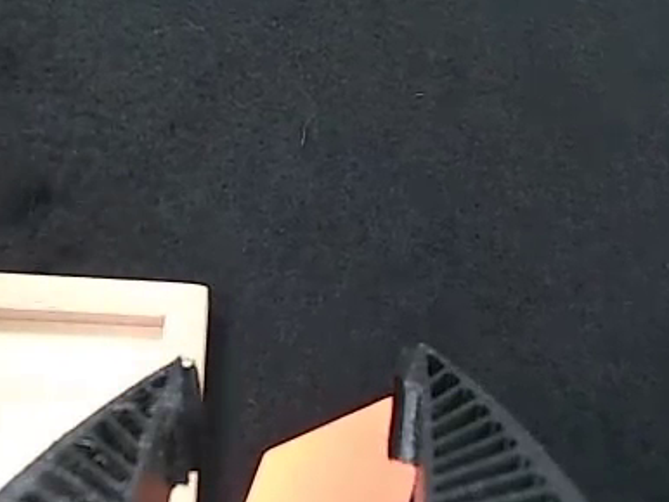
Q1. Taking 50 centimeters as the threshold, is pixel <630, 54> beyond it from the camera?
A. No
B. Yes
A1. A.

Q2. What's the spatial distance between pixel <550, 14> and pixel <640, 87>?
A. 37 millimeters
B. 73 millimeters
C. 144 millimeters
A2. A.

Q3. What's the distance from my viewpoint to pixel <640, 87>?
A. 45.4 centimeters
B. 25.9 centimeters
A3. B.

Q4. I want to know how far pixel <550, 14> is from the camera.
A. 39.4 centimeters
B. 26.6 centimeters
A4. B.

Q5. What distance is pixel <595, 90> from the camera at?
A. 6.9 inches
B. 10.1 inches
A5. B.

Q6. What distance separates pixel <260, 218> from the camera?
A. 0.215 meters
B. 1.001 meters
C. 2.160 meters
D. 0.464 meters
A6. A.

